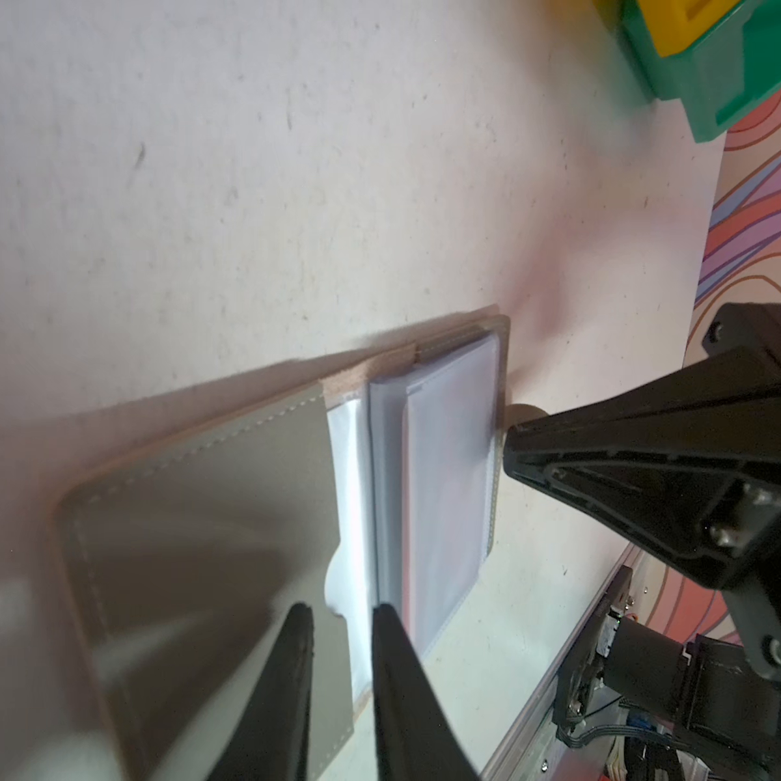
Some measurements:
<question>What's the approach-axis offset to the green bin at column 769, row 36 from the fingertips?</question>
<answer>About 237 millimetres.</answer>
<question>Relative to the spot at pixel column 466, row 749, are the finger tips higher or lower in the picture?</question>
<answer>In the picture, the finger tips appear higher than the spot at pixel column 466, row 749.</answer>
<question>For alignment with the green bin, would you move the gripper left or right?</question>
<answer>I'd say right.</answer>
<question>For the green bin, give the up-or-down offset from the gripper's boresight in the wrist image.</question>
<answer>Offset is 141 millimetres up.</answer>
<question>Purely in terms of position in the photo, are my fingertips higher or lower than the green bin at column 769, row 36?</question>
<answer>In the photo, the fingertips appear lower than the green bin at column 769, row 36.</answer>
